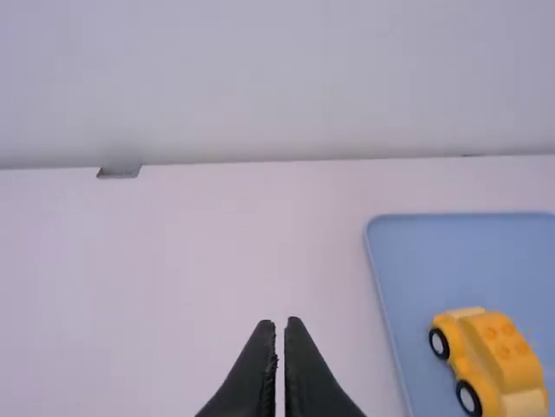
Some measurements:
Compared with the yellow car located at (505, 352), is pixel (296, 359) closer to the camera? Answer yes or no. yes
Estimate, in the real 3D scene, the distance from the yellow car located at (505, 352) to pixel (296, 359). 10.7 inches
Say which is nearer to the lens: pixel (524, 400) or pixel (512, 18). Pixel (524, 400).
